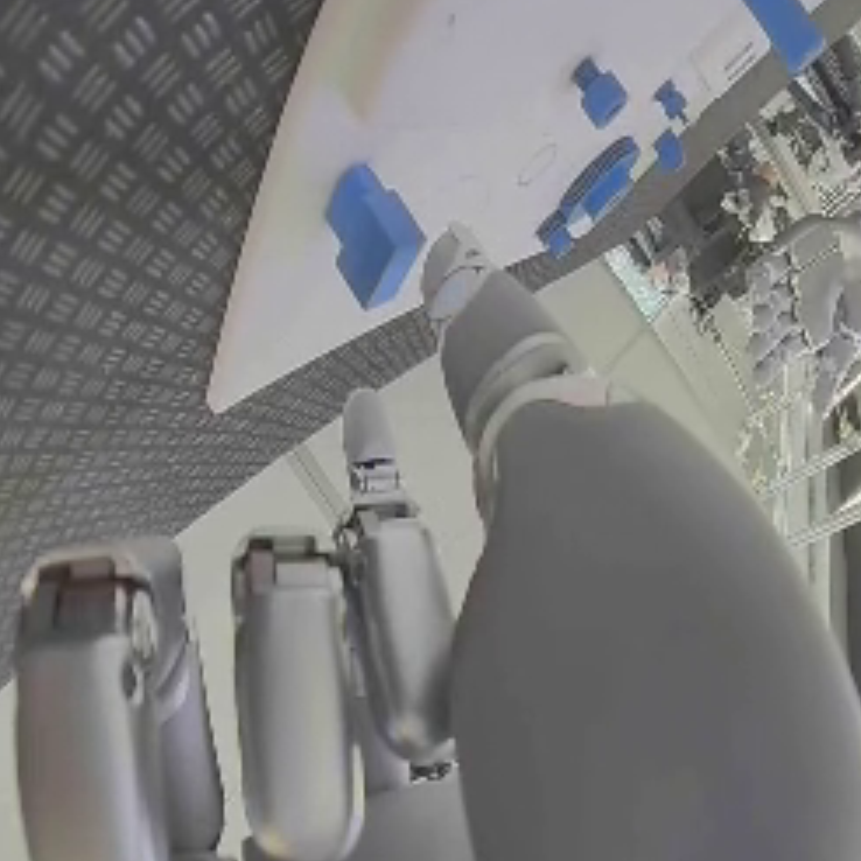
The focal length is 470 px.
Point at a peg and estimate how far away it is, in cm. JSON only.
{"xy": [369, 222], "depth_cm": 11.5}
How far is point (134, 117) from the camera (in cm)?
6.1
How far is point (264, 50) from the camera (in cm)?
7.2
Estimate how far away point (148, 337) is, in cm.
11.3
